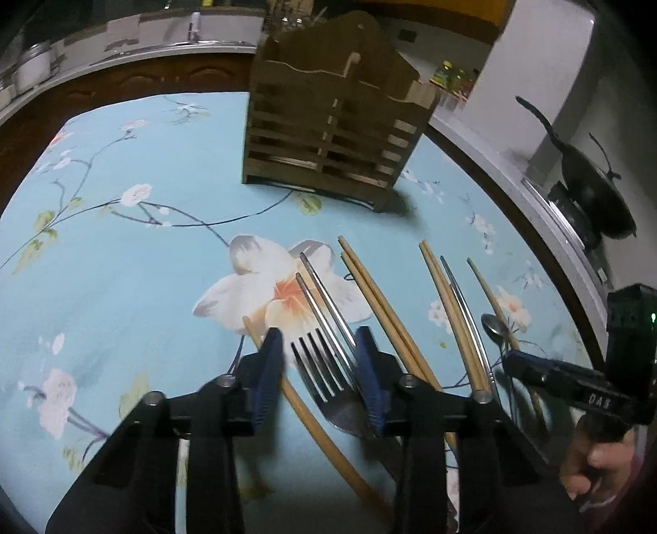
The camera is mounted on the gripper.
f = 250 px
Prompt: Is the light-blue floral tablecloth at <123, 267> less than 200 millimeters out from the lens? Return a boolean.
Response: true

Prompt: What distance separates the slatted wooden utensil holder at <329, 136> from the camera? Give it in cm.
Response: It's about 18.8 centimeters away.

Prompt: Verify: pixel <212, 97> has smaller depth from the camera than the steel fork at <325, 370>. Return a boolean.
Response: false

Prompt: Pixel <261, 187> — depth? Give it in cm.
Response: Roughly 22.2 centimeters from the viewpoint.

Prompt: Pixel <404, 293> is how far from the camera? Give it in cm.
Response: I'd say 19.0 centimeters.

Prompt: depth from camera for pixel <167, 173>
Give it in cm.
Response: That's 20.3 centimeters.

